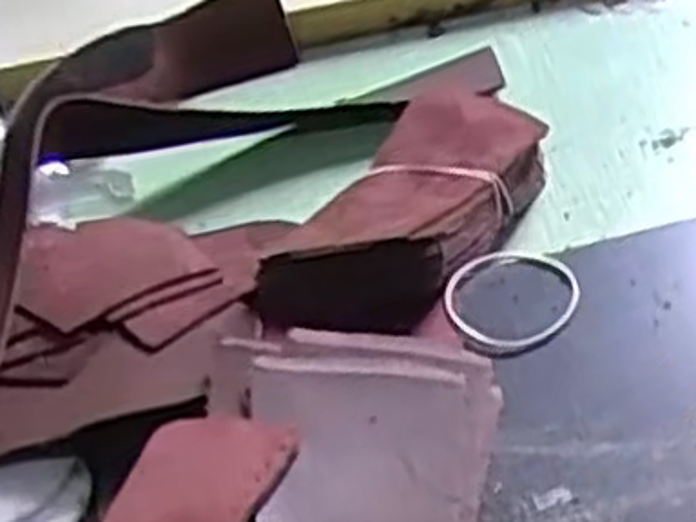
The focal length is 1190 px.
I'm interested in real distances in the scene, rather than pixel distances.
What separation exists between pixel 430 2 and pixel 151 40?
148mm

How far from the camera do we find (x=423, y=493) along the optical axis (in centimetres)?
38.3

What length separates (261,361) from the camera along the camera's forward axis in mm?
425

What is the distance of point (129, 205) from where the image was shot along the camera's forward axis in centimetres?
57.3

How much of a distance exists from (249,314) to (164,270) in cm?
4.8

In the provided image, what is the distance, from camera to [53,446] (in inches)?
16.96

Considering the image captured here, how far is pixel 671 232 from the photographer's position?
0.465m

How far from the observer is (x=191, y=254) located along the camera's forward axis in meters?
0.509

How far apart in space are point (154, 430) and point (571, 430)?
14.2 cm

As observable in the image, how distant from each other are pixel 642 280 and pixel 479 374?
79 millimetres

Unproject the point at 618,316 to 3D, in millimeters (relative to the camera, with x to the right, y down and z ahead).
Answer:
(101, 21, 435)

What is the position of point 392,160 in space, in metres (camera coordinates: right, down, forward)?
(0.020, -0.044, 0.525)

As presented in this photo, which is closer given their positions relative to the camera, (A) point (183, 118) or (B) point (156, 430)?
(B) point (156, 430)

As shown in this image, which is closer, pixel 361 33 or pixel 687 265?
pixel 687 265

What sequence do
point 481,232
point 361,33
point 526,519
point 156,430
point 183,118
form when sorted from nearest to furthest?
point 526,519 → point 156,430 → point 481,232 → point 183,118 → point 361,33

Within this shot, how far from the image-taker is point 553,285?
1.477 feet

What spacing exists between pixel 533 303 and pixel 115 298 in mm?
163

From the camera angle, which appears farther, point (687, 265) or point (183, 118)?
point (183, 118)

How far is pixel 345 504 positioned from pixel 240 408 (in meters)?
0.055

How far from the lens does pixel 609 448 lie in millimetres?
389

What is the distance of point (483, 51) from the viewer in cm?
62.5

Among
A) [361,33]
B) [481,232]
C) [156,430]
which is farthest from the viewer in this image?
[361,33]

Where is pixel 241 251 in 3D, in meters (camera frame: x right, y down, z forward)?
(-0.044, -0.004, 0.511)
